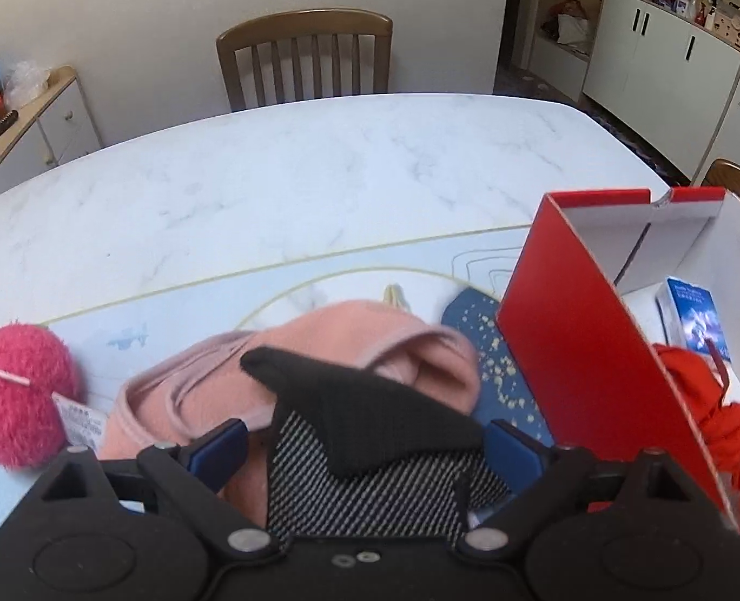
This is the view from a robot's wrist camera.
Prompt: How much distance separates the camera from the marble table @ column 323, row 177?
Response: 358 mm

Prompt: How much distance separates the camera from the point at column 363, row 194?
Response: 341 mm

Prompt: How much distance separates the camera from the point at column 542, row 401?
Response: 209 mm

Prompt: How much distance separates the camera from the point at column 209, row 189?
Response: 353 mm

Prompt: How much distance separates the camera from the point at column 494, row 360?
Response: 237 mm

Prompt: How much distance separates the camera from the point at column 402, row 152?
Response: 387 mm

